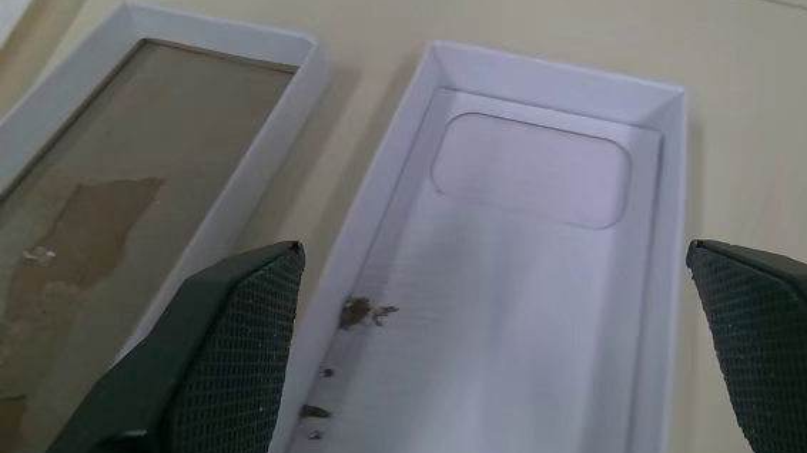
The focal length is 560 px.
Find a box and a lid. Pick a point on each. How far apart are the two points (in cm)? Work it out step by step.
Box: at (129, 237), depth ≈ 19.9 cm
Lid: at (529, 309), depth ≈ 18.1 cm
Difference across the image ≈ 14.2 cm
Depth difference = 19.9 - 18.1 = 1.8 cm
Distance = √(difference across the image² + depth difference²) = √(14.2² + 1.8²) = 14.3 cm
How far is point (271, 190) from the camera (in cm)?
21.0
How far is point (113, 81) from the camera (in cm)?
24.7
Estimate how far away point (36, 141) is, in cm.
22.3
